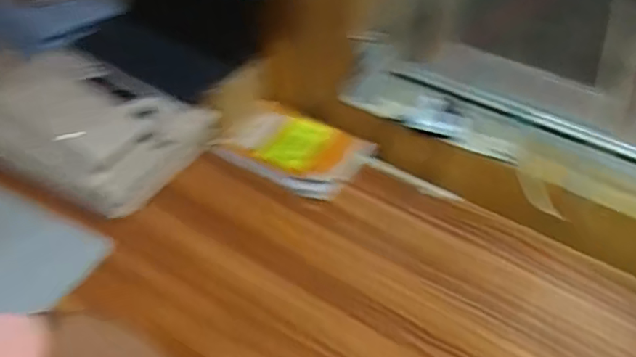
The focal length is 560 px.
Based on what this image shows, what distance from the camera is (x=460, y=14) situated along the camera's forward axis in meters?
0.921

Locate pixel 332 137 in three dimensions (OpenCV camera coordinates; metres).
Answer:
(0.024, -0.066, 0.903)

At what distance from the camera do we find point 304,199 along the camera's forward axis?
825 mm

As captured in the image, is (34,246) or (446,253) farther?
(34,246)

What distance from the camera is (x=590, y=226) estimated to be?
0.776 metres

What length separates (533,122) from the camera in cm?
77.3

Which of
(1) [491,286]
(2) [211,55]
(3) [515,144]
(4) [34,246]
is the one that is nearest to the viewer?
(1) [491,286]

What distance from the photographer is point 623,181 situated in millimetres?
742

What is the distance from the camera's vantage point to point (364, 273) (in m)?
0.735

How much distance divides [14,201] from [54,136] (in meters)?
0.192

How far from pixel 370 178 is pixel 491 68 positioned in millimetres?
237

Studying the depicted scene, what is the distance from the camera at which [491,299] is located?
71.1cm

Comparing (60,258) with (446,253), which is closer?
(446,253)

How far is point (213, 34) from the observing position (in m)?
0.957

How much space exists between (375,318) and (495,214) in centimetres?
25.4

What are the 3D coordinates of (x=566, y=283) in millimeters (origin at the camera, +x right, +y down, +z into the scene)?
(327, 138, 733)

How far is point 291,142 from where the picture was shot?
0.896 m

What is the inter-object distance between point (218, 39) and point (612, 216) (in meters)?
0.675

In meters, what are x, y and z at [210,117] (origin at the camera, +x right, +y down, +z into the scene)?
(-0.170, -0.096, 0.876)

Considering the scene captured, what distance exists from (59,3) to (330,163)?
575 mm

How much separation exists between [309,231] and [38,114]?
1.282 ft

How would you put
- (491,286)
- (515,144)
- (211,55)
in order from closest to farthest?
(491,286), (515,144), (211,55)

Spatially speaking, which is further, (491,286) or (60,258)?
(60,258)
